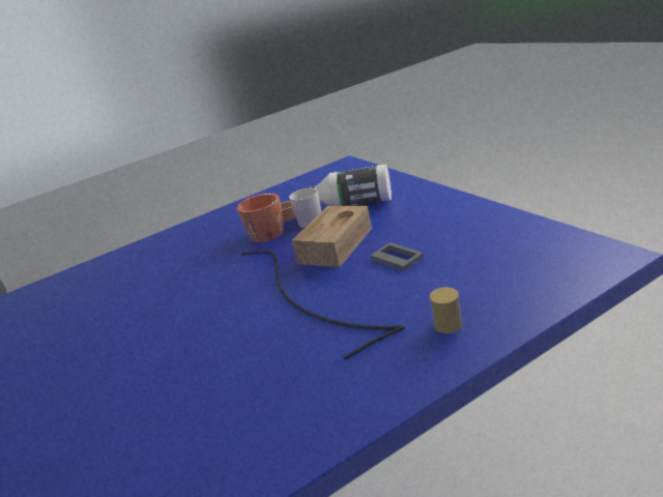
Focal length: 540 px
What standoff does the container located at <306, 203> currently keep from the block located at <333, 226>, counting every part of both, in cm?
3.4 cm.
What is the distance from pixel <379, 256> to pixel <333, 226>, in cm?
10.8 cm.
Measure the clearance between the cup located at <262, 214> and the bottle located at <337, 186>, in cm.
6.0 cm.
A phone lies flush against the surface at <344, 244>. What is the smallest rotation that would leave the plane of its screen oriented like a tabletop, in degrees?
90 degrees.
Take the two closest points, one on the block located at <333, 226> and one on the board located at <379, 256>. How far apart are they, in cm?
4.1 cm.
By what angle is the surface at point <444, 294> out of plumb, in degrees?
90 degrees.
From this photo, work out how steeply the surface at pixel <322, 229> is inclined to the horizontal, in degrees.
0 degrees.
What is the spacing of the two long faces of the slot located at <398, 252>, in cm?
2.1 cm.
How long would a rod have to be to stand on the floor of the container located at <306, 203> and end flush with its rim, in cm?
4.9 cm.
